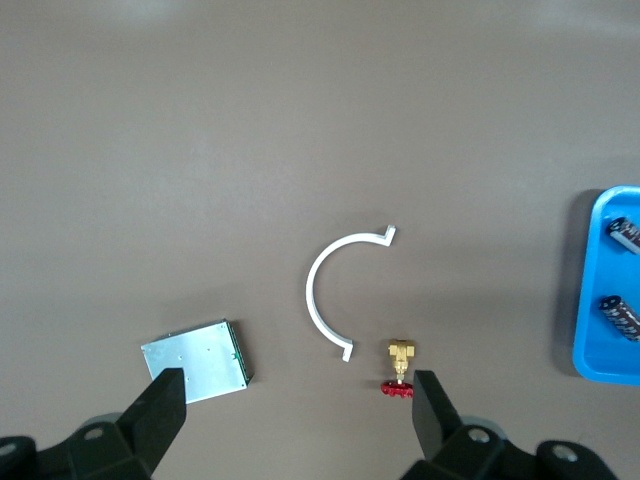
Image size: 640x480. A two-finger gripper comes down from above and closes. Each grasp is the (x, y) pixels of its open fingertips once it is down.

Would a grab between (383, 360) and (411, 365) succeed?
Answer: Yes

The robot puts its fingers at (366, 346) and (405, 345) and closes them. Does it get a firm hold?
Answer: No

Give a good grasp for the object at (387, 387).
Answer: [[382, 362], [412, 368]]

